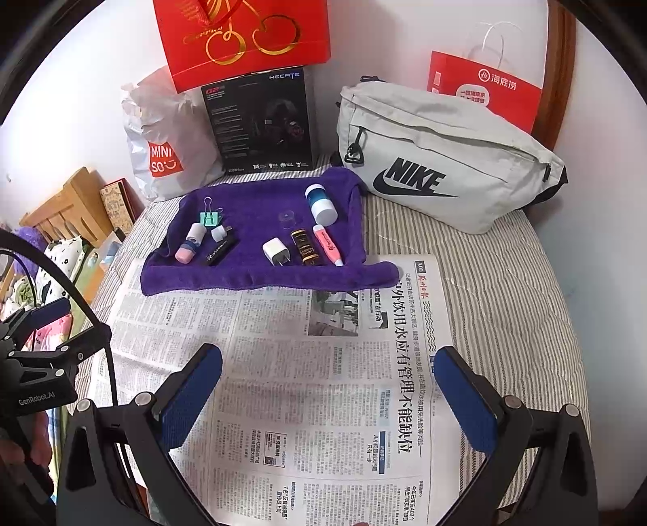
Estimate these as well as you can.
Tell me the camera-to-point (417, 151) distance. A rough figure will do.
0.33 metres

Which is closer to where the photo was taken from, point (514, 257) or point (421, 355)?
point (421, 355)

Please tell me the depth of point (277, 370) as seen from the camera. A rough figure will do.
0.27 metres

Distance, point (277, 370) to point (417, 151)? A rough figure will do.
0.36 metres

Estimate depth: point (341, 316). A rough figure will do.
0.31 metres

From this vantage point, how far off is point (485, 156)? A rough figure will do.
0.29 metres

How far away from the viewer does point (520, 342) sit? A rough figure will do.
0.26 metres

